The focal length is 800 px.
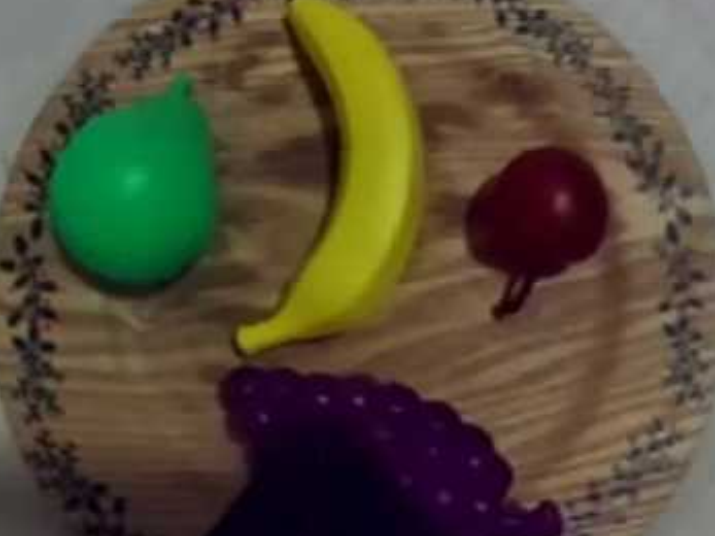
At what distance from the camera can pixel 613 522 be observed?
0.317m

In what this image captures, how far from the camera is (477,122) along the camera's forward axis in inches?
14.09

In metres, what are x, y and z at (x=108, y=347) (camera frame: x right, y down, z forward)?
(-0.106, 0.034, 0.327)

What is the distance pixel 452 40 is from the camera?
35.9 cm

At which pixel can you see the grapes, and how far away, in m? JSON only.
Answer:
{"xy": [409, 448], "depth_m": 0.281}

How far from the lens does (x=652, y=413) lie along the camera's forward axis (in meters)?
0.329

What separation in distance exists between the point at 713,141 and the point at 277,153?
214 millimetres

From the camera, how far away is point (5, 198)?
33.1 centimetres

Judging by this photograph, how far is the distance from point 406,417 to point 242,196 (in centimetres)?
12.4

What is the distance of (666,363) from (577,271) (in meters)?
0.058

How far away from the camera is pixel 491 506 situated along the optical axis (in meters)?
0.283

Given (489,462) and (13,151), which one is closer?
(489,462)

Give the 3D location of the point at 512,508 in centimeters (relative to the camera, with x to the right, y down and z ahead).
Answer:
(6.6, 10.0, 32.0)

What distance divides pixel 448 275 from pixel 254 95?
11.8 cm

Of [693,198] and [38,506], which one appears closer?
[38,506]

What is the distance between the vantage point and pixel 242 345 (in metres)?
0.321

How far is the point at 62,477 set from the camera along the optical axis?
1.019 feet

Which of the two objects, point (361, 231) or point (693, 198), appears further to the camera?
point (693, 198)
